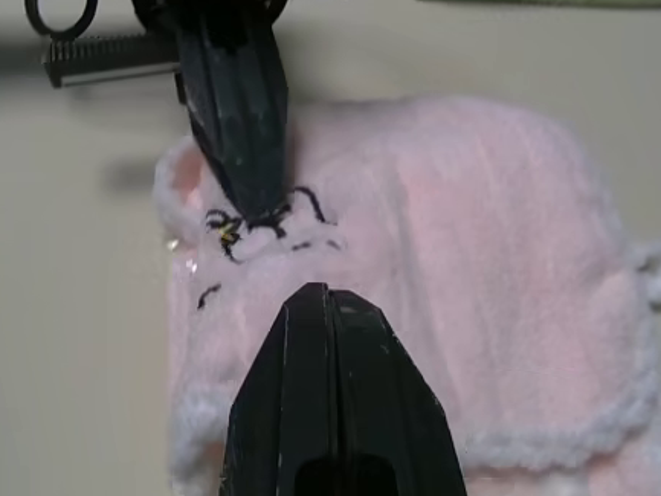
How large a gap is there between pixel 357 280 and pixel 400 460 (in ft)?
0.23

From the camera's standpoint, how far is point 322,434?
0.08 metres

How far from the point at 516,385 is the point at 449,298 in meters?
0.03

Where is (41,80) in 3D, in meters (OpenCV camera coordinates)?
(-0.143, -0.084, 0.285)

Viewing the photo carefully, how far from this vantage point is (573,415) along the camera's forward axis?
144 mm

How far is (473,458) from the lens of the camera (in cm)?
12.7

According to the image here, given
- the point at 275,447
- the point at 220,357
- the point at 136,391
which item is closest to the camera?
the point at 275,447

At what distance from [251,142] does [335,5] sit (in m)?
0.21

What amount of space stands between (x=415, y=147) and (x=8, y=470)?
15.1 centimetres

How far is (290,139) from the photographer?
0.20 meters

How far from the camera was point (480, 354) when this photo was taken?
14.2 cm

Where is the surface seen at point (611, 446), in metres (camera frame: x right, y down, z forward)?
(0.062, 0.045, 0.141)

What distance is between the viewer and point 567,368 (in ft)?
0.51

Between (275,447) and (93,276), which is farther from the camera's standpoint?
(93,276)

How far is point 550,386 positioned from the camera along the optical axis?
0.15 m

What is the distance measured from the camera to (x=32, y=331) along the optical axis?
0.614 feet

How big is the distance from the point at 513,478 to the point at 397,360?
5.5 cm

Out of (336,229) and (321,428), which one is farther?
(336,229)

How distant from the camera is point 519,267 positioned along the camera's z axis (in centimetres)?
16.9

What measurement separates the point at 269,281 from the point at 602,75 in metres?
0.25

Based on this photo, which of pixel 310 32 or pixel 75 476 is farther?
pixel 310 32

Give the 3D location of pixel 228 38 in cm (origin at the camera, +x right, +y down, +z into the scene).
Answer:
(-3.3, -6.7, 19.0)

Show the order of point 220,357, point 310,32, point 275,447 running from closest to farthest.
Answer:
1. point 275,447
2. point 220,357
3. point 310,32
